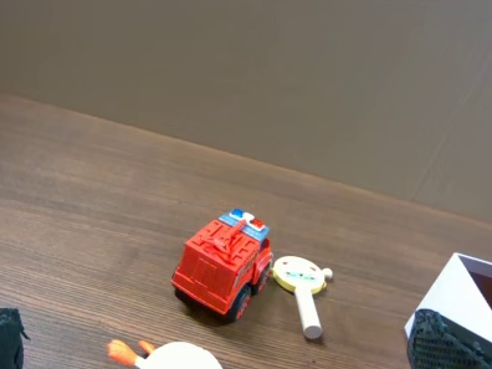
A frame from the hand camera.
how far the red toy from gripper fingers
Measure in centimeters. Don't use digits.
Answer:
twenty centimetres
